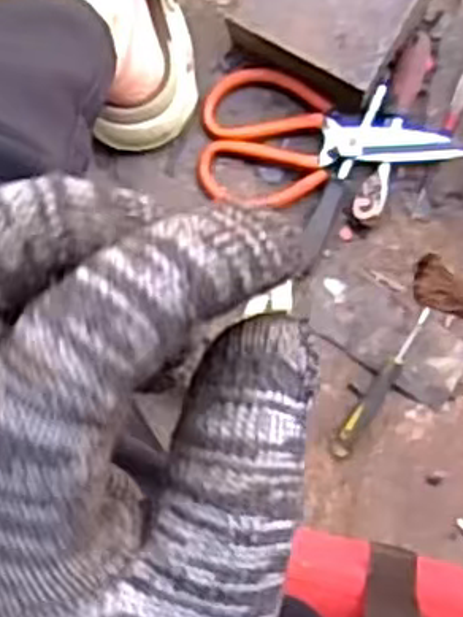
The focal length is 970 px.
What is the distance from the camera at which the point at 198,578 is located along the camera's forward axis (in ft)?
0.605

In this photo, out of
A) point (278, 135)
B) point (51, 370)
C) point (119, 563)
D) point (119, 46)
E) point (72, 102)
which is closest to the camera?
point (51, 370)

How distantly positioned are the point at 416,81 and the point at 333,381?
0.233 m

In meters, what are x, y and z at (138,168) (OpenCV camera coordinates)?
(-0.075, -0.109, 0.797)

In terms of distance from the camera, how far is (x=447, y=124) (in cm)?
76.0

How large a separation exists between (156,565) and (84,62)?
0.460 meters

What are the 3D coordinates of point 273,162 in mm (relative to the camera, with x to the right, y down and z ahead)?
(32, -111, 777)

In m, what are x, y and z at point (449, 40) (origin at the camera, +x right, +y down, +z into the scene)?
(0.164, -0.199, 0.771)

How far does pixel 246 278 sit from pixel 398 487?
0.625 m

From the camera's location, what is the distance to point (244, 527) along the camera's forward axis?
0.184m

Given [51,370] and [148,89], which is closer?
[51,370]

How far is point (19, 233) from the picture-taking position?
17.8cm

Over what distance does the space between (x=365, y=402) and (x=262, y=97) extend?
25.2 centimetres

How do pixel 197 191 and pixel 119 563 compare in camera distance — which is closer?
pixel 119 563

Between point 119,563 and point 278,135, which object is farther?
point 278,135

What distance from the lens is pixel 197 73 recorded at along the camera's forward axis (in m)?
0.795

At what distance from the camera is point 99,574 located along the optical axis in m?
0.180

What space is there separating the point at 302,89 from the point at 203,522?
2.053ft

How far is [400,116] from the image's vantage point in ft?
2.488

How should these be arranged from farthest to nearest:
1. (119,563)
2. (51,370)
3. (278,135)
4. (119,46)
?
1. (278,135)
2. (119,46)
3. (119,563)
4. (51,370)

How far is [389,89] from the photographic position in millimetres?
764

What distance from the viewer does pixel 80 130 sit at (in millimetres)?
554

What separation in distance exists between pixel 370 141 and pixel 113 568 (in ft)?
2.019
